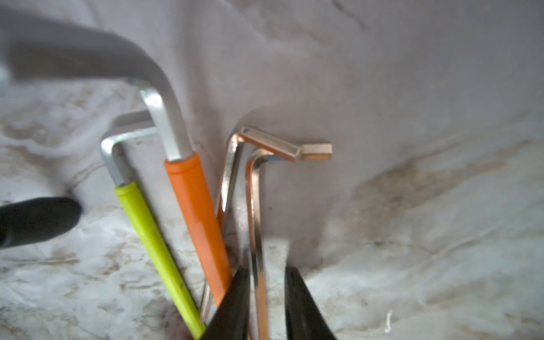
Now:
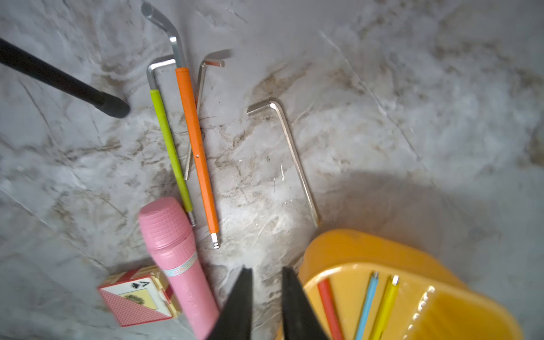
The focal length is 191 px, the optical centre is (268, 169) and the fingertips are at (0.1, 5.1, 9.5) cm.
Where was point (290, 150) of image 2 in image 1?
[416, 295]
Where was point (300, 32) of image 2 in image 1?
out of view
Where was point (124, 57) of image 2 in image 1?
[46, 111]
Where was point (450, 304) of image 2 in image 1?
out of view
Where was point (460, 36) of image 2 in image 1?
out of view
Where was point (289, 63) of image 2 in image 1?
[463, 140]
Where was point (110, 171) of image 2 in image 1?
[69, 291]
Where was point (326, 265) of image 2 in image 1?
out of view
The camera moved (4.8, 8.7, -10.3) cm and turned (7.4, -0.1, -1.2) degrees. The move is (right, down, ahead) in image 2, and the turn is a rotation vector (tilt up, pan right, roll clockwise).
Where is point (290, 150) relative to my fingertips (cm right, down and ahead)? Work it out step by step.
In image 1: (416, 295)
Lens distortion: small
Corrected for the turn = (416, 295) rotated by (-7.4, 0.1, 1.2) degrees = (429, 338)
Shift in y = 338 - 150 = 188 px
Pixels from centre = 338 - 169 = 169 px
Depth = (focal length × move down - pixels from centre × move ahead) / shift = (191 × 8.7 - 169 × (-10.3)) / 188 = (1661.7 - (-1740.7)) / 188 = 3402.4 / 188 = 18.1 cm
Right of the camera ≈ 2.1 cm
Down from the camera ≈ -1.6 cm
Offset = (right, down, depth) - fingertips = (2.1, -1.6, 18.1) - (0.1, 5.1, 9.5) = (2.0, -6.7, 8.6) cm
Would the fingertips close on that exact spot? no
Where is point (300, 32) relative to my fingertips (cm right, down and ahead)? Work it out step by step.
In image 1: out of view, so can't triangulate
Depth ≈ 16.1 cm
Right of the camera ≈ 2.7 cm
Down from the camera ≈ -10.7 cm
Offset = (right, down, depth) - fingertips = (2.7, -10.7, 16.1) - (0.1, 5.1, 9.5) = (2.6, -15.8, 6.6) cm
Would the fingertips close on that exact spot? no
